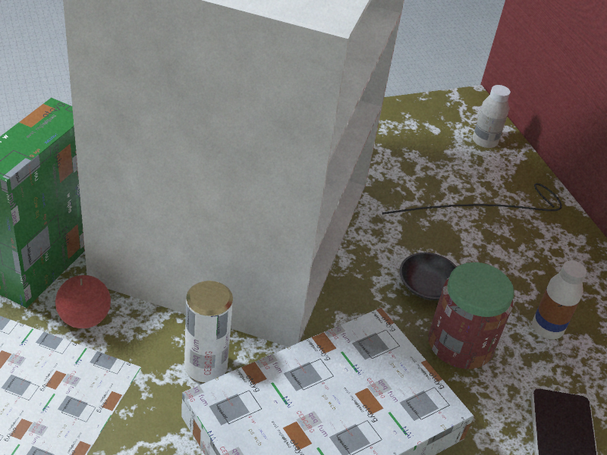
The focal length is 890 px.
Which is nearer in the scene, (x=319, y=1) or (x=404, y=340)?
(x=319, y=1)

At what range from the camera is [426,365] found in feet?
3.542

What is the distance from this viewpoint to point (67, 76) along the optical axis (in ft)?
8.880

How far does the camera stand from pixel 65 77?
2700 mm

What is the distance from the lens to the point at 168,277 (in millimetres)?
1125

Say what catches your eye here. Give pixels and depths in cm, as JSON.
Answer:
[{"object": "box", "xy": [39, 202], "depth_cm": 107.0}, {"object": "bottle", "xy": [492, 117], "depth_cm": 145.2}, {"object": "bowl", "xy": [426, 274], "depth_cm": 125.7}]

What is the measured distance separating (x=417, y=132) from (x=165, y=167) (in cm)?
61.8

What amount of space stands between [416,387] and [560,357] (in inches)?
9.48

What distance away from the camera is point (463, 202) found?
138.4cm

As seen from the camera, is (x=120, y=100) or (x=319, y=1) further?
(x=120, y=100)

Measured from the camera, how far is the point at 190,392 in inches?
39.96

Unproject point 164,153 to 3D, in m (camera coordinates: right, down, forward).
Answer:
(-0.155, -0.082, 0.988)

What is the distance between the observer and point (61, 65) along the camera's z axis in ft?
8.998

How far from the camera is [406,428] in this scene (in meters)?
1.012

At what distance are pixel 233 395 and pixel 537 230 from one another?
584 mm

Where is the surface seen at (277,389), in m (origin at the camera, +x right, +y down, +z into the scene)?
(-0.030, 0.188, 1.031)

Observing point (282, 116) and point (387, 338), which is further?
point (387, 338)

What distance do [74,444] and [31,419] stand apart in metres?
0.062
